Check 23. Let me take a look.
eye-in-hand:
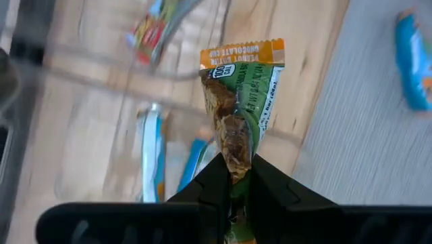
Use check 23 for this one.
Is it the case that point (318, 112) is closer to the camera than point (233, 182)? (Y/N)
N

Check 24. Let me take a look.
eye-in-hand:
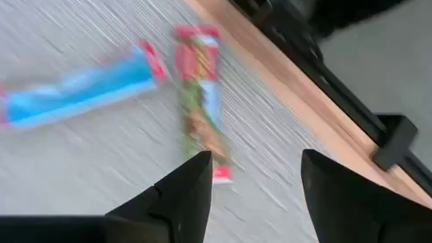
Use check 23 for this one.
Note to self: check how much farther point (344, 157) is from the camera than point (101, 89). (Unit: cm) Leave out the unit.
4.0

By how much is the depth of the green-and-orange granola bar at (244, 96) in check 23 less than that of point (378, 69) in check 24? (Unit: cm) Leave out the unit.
22.4

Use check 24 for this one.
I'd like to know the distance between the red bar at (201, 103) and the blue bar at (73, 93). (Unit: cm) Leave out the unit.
11.4

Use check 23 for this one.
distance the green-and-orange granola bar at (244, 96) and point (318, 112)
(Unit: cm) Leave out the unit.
23.5

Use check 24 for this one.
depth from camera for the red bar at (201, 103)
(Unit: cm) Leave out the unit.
26.4

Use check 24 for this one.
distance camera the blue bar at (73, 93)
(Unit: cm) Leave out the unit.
26.0

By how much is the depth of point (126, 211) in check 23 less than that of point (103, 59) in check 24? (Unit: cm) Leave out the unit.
23.3

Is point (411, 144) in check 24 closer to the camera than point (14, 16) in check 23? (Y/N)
N

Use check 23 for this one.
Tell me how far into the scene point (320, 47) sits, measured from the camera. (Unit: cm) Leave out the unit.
28.4

